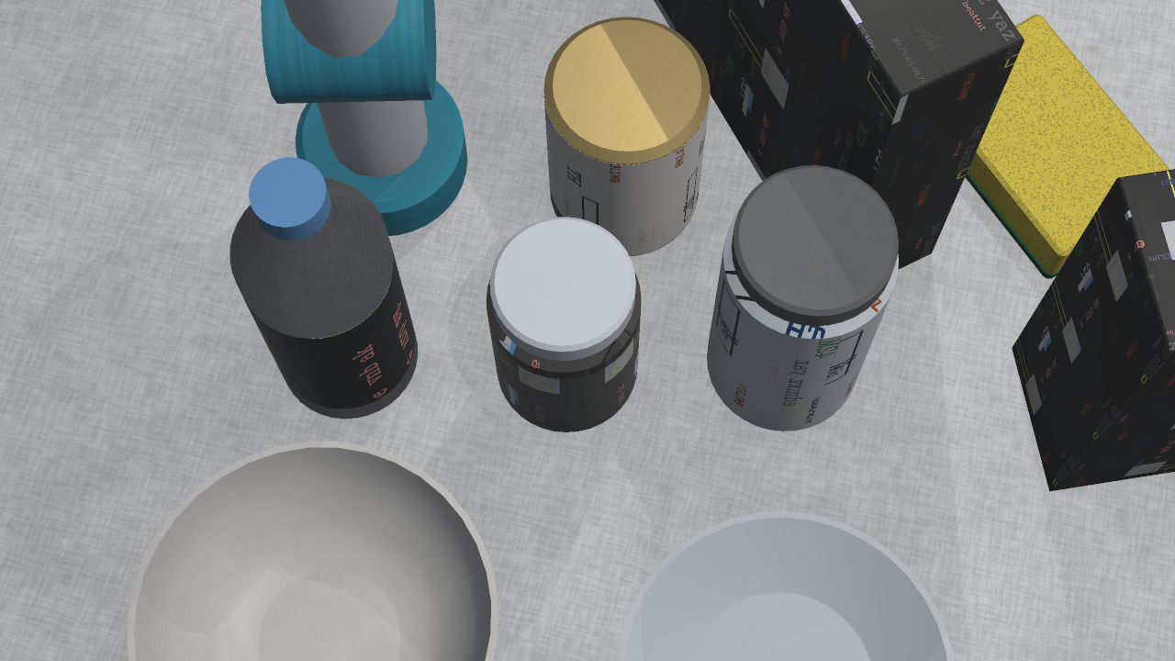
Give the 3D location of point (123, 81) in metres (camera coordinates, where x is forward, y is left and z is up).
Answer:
(0.909, 0.239, 0.128)

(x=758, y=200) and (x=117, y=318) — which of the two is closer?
(x=758, y=200)

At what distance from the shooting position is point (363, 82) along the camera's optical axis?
75.0 centimetres

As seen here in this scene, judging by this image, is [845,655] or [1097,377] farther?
[845,655]

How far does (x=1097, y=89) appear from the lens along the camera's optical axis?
0.869 m

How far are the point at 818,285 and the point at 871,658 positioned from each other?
0.630ft

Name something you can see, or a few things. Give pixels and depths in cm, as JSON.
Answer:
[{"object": "bottle", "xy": [324, 290], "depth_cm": 71.6}]

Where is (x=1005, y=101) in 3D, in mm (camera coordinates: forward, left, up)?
(867, -205, 112)

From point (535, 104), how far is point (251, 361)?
7.66 inches

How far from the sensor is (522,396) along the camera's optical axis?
0.803m

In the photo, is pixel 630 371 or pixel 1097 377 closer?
pixel 1097 377

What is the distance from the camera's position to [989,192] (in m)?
0.869

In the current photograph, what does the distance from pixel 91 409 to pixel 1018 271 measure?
0.455 metres

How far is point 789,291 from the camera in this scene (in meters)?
0.704

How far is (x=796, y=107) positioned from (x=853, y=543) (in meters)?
0.198

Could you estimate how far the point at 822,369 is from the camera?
75.5 cm

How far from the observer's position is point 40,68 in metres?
0.912

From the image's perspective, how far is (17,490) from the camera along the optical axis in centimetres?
83.1
